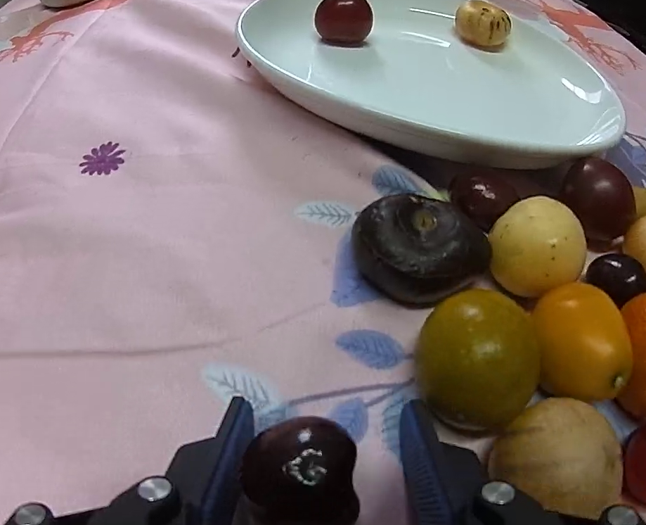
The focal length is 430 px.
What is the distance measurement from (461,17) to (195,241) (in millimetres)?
281

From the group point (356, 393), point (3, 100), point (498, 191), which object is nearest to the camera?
point (356, 393)

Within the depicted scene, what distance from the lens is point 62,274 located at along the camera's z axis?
0.487 feet

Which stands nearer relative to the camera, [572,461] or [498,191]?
[572,461]

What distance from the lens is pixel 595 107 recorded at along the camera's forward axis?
0.783ft

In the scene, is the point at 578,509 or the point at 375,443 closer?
the point at 578,509

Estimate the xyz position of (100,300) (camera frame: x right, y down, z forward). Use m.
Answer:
(-0.081, 0.012, 0.143)

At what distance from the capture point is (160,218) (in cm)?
17.0

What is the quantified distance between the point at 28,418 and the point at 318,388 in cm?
9.8

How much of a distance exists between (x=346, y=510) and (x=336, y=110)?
155 mm

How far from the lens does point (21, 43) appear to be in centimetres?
31.7

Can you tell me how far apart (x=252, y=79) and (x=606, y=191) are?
0.657 ft

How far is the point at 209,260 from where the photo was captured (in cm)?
15.8

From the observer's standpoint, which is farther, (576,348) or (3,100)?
(3,100)

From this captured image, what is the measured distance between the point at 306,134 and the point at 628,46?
0.484 metres

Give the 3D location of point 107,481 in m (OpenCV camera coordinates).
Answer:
(-0.063, 0.062, 0.103)

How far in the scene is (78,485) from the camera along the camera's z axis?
100 millimetres

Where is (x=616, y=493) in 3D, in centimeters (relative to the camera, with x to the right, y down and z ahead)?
(7.7, 5.8, 8.1)

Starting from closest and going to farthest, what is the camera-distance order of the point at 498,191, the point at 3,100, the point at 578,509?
the point at 578,509 → the point at 498,191 → the point at 3,100

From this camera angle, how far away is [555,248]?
0.431 feet

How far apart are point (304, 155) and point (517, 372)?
137 mm

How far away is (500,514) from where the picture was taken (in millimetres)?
63

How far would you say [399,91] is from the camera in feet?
0.785
